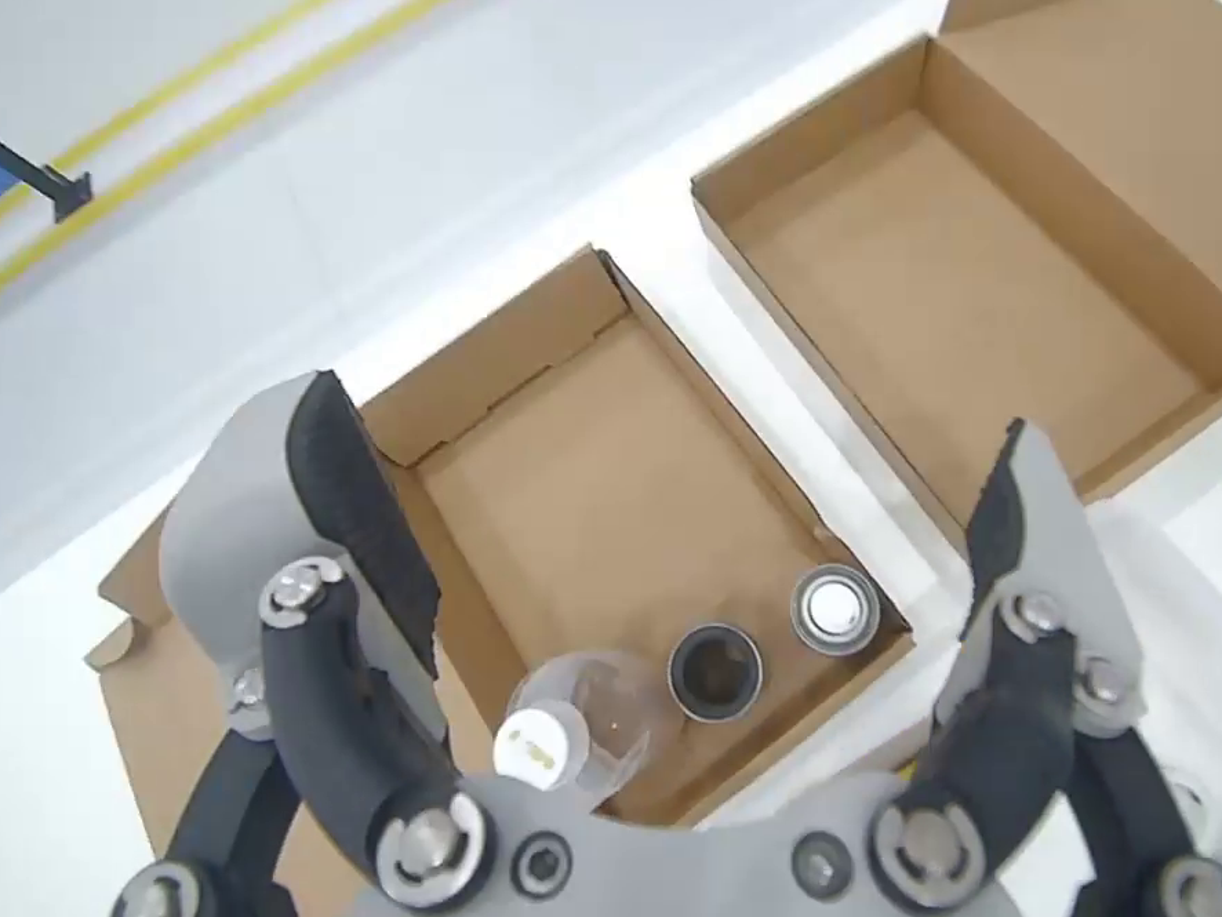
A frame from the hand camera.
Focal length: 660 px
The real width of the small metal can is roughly 2 inches.
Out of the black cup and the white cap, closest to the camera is the white cap.
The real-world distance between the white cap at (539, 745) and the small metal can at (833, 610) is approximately 6 inches.
